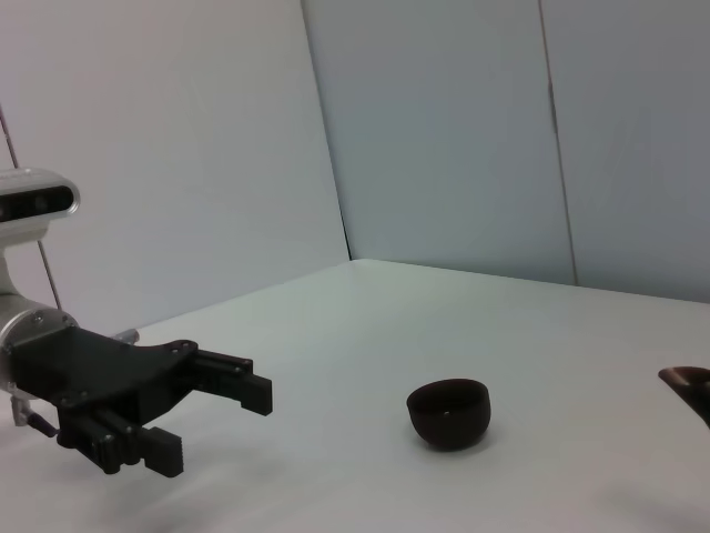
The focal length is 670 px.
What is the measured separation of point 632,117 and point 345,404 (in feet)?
1.183

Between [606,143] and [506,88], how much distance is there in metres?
0.124

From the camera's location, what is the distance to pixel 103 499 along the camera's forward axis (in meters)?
0.432

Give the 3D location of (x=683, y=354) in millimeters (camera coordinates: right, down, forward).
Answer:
(229, 62, 482)

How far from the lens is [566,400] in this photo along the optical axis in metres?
0.448

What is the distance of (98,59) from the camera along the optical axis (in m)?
0.770

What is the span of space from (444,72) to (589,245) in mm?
251

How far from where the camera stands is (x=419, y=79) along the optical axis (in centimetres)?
78.8

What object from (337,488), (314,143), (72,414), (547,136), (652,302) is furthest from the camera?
(314,143)

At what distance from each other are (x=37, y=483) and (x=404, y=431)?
0.258 metres

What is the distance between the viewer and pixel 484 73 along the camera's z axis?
0.714 meters

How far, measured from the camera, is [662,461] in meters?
0.361

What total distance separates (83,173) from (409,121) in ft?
1.269

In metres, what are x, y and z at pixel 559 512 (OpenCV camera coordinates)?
(0.097, 0.120, 0.334)

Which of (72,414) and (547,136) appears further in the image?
(547,136)

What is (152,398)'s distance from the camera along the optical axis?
359 millimetres

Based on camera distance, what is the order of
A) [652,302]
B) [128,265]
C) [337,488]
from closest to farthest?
[337,488], [652,302], [128,265]

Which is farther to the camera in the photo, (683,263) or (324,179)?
(324,179)

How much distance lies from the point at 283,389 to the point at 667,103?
40.3 cm

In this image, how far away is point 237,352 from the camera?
0.675 m

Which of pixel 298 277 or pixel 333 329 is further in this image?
pixel 298 277

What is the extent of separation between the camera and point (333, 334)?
0.671 meters

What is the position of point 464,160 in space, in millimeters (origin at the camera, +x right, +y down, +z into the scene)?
(118, -124, 775)
